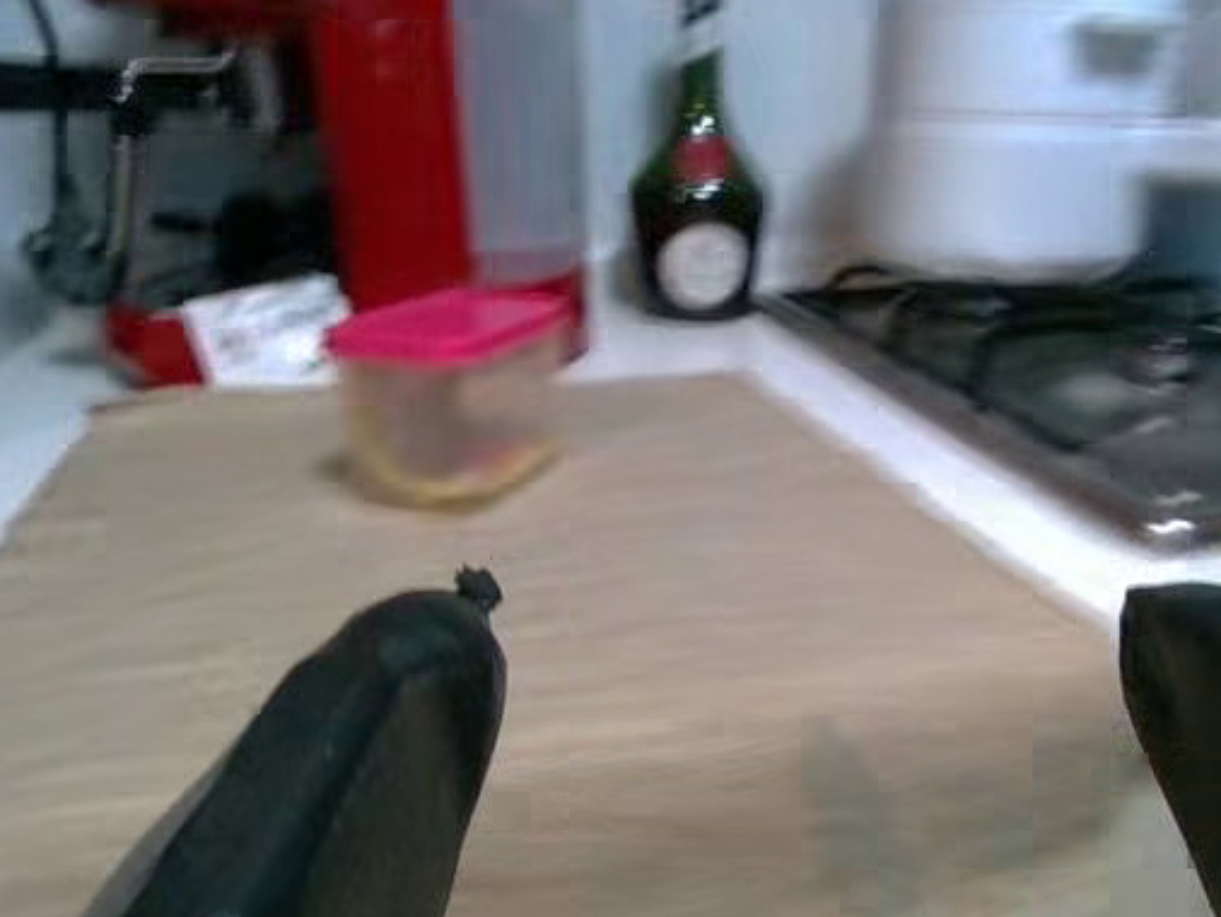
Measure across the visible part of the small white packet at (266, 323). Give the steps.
True size ≈ 5.4 cm
Endpoints: (258, 285), (280, 387)
Apparent size = sqrt((280 - 258)^2 + (387 - 285)^2) = 104 px
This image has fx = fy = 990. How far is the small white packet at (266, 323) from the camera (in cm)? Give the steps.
Distance = focal length * true size / apparent size = 990 * 5.4 / 104 = 51.4 cm
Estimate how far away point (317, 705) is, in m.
0.069
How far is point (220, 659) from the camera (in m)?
0.277
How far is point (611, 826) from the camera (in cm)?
24.9
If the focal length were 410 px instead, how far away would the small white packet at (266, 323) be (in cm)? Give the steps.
Distance = focal length * true size / apparent size = 410 * 5.4 / 104 = 21.3 cm
